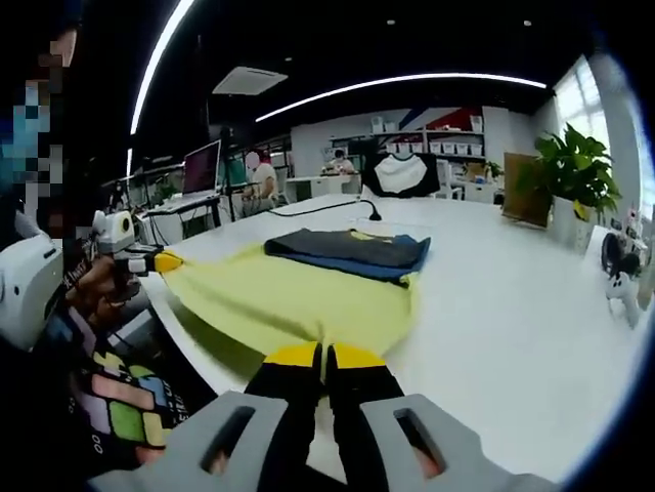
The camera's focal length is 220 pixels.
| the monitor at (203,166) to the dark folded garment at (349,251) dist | 0.864m |
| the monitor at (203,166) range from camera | 0.864m |
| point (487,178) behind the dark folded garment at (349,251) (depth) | 1.800m |
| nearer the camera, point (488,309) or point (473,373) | Point (473,373) |
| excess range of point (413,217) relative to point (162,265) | 0.375m |
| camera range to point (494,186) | 2.086m |
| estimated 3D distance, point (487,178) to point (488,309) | 2.996m |
